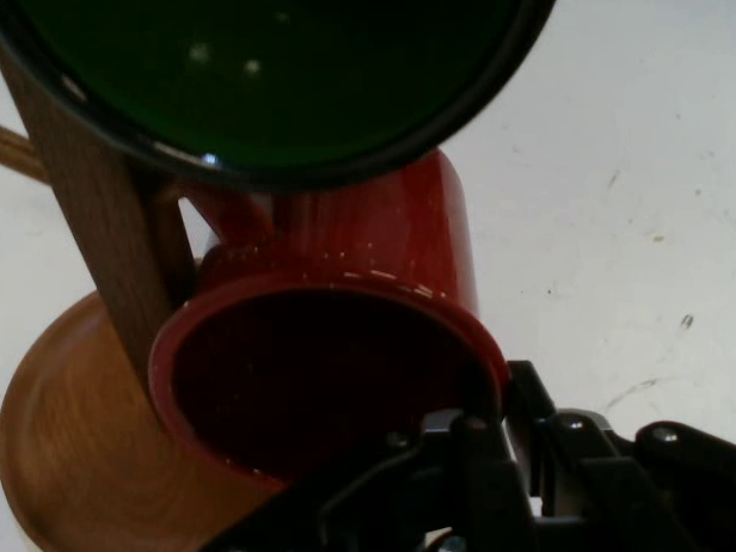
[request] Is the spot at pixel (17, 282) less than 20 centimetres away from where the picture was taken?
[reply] no
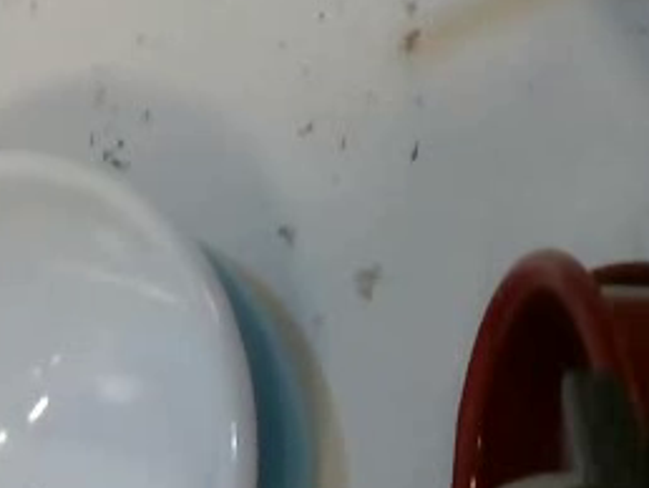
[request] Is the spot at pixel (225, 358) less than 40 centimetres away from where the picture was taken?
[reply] yes
